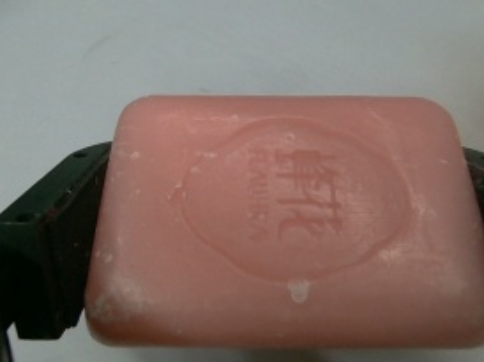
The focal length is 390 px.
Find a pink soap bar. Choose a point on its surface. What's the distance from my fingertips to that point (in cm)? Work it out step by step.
Where the fingertips would meet: pixel (275, 172), depth ≈ 11.2 cm
Pink soap bar: pixel (290, 235), depth ≈ 6.9 cm
Ahead = object depth - fingertip depth = 6.9 - 11.2 = -4.3 cm
Right of the fingertips ≈ -0.1 cm
Down from the fingertips ≈ 0.9 cm
Total distance = √(ahead² + right² + down²) = √((-4.3)² + (-0.1)² + 0.9²) = 4.4 cm
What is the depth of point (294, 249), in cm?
6.8
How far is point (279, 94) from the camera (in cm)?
17.4
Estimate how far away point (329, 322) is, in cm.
6.4
